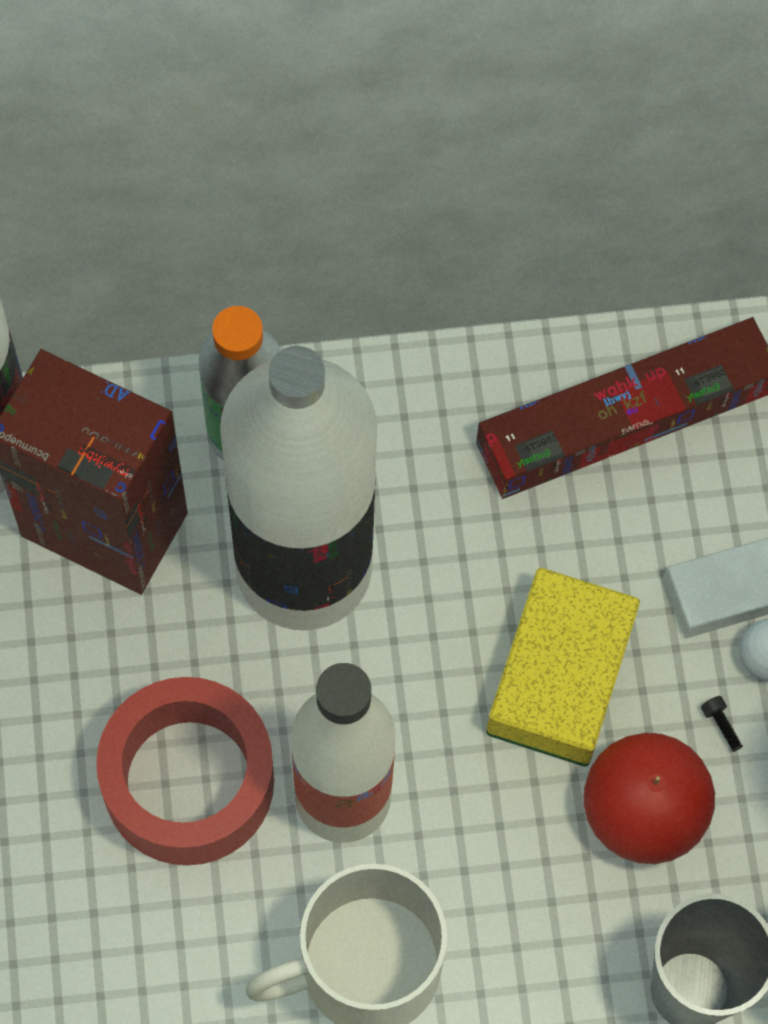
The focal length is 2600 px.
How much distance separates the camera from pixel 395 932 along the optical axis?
1.587 metres

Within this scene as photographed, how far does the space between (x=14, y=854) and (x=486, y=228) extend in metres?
0.678

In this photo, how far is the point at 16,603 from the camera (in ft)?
5.452

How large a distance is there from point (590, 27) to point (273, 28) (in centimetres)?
21.8

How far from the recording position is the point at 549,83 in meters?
1.825

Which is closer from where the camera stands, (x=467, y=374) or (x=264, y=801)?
(x=264, y=801)

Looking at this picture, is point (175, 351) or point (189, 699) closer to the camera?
point (189, 699)

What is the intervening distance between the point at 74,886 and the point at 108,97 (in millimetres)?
541

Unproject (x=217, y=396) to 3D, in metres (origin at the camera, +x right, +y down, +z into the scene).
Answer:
(-0.102, -0.071, 1.598)

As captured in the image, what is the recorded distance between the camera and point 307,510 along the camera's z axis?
1.456 m

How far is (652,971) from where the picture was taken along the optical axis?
60.47 inches

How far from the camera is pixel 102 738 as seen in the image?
158.2 centimetres

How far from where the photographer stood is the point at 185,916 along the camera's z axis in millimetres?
1593

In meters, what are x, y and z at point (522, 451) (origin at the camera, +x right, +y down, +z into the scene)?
(0.089, -0.039, 1.665)

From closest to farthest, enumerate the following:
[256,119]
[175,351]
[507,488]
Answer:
[507,488], [256,119], [175,351]

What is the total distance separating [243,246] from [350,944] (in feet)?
2.086

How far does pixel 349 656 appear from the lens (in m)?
1.653
